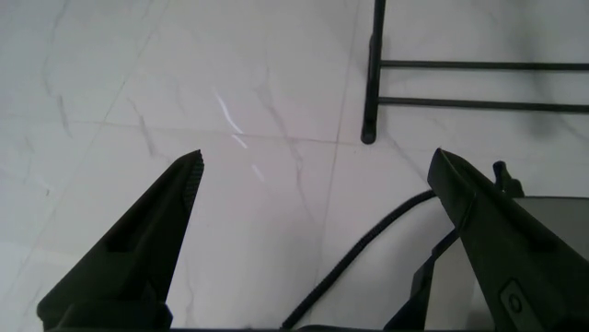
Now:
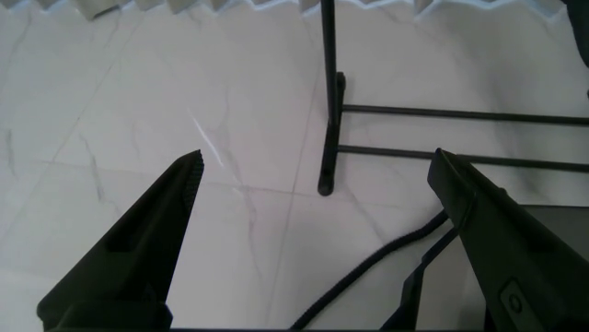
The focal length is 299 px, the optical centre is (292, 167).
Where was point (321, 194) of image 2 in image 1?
[365, 142]
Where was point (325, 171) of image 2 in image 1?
[368, 121]
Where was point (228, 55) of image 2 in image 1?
[264, 20]
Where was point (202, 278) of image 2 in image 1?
[257, 219]
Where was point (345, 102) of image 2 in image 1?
[383, 58]
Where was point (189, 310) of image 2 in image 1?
[246, 247]
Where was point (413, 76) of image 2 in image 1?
[448, 33]
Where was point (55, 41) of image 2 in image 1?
[94, 13]
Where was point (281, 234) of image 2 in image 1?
[328, 179]
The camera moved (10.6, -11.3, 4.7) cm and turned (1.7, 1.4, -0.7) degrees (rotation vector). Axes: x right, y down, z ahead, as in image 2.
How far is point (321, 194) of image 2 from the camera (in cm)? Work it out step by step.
Match in image 1: (365, 142)
Lens distortion: small
Corrected for the turn = (365, 142) rotated by (-1.7, -1.4, 0.7) degrees = (357, 152)
Parallax in y = 152 - 194 = -42 px
Pixels from centre = 152 - 167 = -15 px
Depth = (focal length * move down - pixels from centre * move ahead) / parallax = (299 * (-11.3) - (-15) * 4.7) / (-42) = (-3378.7 - (-70.5)) / (-42) = -3308.2 / (-42) = 78.8 cm
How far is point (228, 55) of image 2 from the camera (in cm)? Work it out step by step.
Match in image 1: (264, 20)
Lens distortion: small
Corrected for the turn = (264, 20) rotated by (-1.7, -1.4, 0.7) degrees = (259, 30)
Parallax in x = 259 - 228 = 31 px
Pixels from centre = 259 - 292 = -33 px
Depth = (focal length * move right - pixels from centre * move ahead) / parallax = (299 * 10.6 - (-33) * 4.7) / 31 = (3169.4 - (-155.1)) / 31 = 3324.5 / 31 = 107.2 cm
